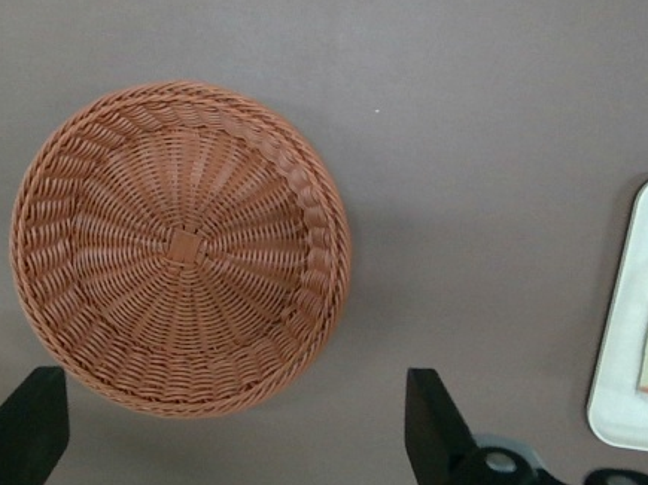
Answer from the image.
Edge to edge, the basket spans 11.4 inches.
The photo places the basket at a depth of 20.8 inches.
